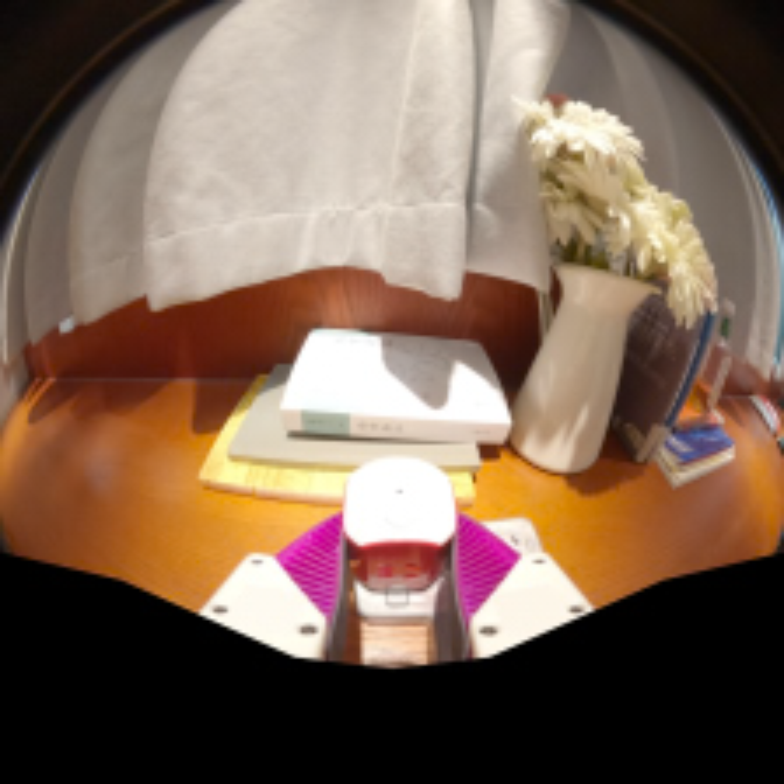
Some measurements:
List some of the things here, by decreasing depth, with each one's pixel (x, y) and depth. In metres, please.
white book: [341, 383]; 0.305 m
gray book: [260, 435]; 0.302 m
white vase: [561, 407]; 0.273 m

